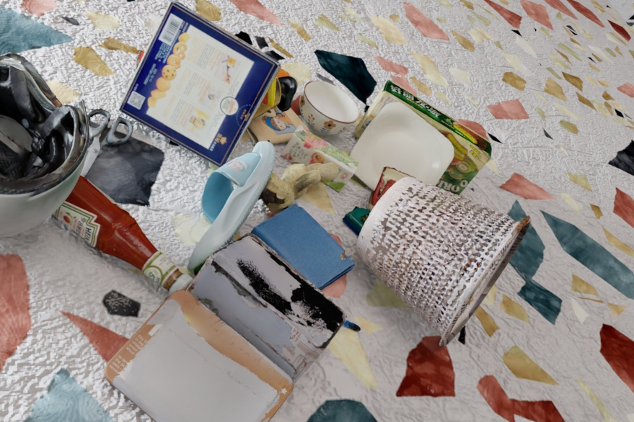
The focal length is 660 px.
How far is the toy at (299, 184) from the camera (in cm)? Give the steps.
Edges: (267, 206), (336, 164)
Real size across the view ~ 12.8 cm
Apparent size = sqrt((336 - 267)**2 + (206 - 164)**2) = 81 px
Depth = focal length * real size / apparent size = 660 * 12.8 / 81 = 104.3 cm
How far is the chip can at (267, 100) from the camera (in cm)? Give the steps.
Edges: (138, 62), (279, 92)
Real size across the view ~ 22.9 cm
Apparent size = sqrt((279 - 138)**2 + (92 - 62)**2) = 144 px
Depth = focal length * real size / apparent size = 660 * 22.9 / 144 = 105.0 cm
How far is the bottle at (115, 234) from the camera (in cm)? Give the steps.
Edges: (68, 196), (183, 289)
Real size across the view ~ 18.5 cm
Apparent size = sqrt((183 - 68)**2 + (289 - 196)**2) = 148 px
Depth = focal length * real size / apparent size = 660 * 18.5 / 148 = 82.5 cm
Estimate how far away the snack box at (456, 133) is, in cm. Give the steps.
Edges: (368, 107), (477, 173)
Real size across the view ~ 24.2 cm
Apparent size = sqrt((477 - 368)**2 + (173 - 107)**2) = 127 px
Depth = focal length * real size / apparent size = 660 * 24.2 / 127 = 125.8 cm
